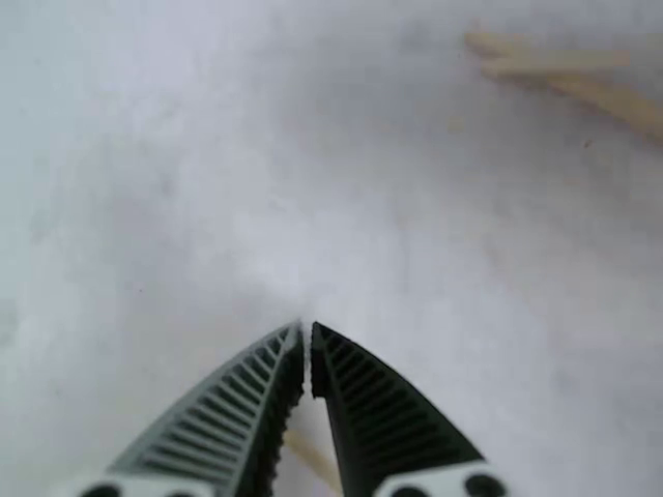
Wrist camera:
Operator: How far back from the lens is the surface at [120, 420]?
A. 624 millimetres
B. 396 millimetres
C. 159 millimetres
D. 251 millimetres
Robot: C. 159 millimetres
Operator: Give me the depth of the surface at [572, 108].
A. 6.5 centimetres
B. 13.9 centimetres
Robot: B. 13.9 centimetres
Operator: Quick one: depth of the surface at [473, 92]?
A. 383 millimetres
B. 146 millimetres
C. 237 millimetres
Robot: B. 146 millimetres
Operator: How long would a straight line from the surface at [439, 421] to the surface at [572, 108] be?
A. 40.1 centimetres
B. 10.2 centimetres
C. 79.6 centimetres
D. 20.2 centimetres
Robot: B. 10.2 centimetres
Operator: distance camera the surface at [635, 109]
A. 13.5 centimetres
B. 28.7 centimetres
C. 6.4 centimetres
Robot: A. 13.5 centimetres
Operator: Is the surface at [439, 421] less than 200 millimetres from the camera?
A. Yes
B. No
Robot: A. Yes
